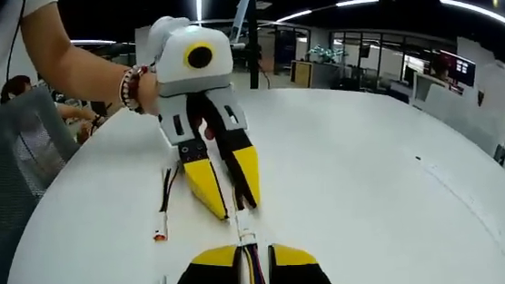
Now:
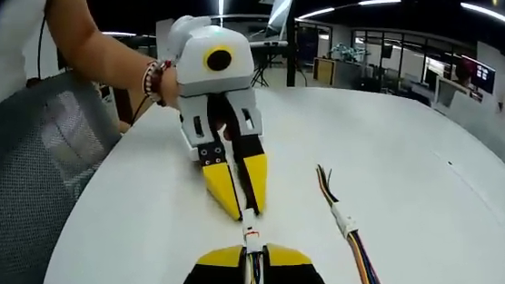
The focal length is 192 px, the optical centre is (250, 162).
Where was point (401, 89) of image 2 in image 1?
[380, 88]
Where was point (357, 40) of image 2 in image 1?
[335, 41]
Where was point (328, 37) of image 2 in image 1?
[306, 40]
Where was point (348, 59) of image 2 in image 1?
[326, 61]
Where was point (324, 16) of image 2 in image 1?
[302, 19]
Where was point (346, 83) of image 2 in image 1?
[324, 84]
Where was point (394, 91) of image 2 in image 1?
[373, 89]
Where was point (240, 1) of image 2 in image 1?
[218, 6]
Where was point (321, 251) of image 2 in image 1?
hidden
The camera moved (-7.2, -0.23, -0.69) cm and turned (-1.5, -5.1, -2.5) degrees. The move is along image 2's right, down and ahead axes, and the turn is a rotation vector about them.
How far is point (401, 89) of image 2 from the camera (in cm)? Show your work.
In image 1: (380, 88)
Lens distortion: too large to triangulate
Depth ≈ 326.0 cm
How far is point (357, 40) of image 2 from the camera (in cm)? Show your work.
In image 1: (335, 41)
Lens distortion: too large to triangulate
Depth ≈ 433.1 cm
